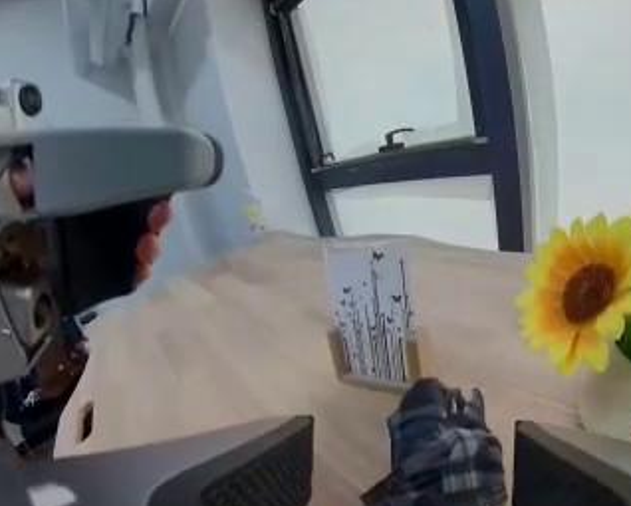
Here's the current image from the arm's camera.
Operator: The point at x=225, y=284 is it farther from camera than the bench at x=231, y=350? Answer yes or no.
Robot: yes
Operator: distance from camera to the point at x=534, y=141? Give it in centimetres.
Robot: around 59.6 centimeters
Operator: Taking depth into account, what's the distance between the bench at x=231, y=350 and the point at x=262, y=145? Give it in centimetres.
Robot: around 98.7 centimeters
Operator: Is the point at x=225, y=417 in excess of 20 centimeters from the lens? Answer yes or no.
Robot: yes
